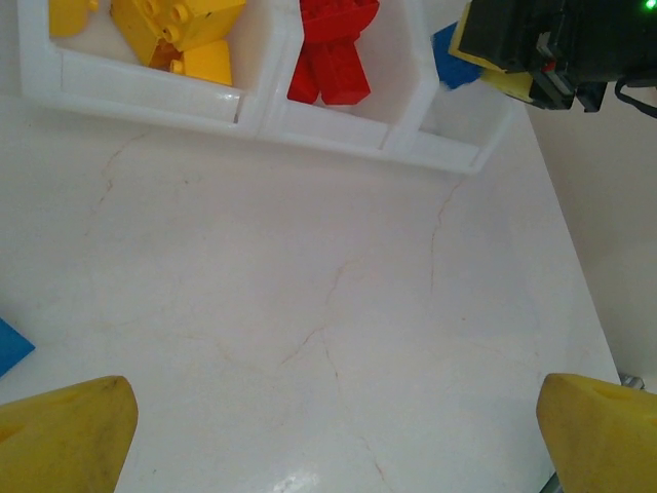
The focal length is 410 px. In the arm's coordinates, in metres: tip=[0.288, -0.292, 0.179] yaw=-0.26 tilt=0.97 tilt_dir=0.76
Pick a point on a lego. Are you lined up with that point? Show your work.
Lego: at (67, 14)
Going straight down, the gripper lands at: (156, 389)
Offset right in the image ≈ -0.078 m
Offset up in the image ≈ 0.190 m
Image right, in the arm's axes = (cos(yaw), sin(yaw)) = (cos(-0.26), sin(-0.26)) = (0.966, -0.257)
Image up, in the arm's axes = (-sin(yaw), cos(yaw)) = (0.257, 0.966)
Move = offset right · image right + offset up · image up = -0.078 · (0.966, -0.257) + 0.190 · (0.257, 0.966) = (-0.027, 0.204) m
New position = tip + move = (0.288, -0.292) + (-0.027, 0.204) = (0.261, -0.088) m
Distance to move = √((-0.027)² + 0.204²) = 0.206 m
Lined up (within 0.02 m)? 0.206 ≥ 0.02, so no
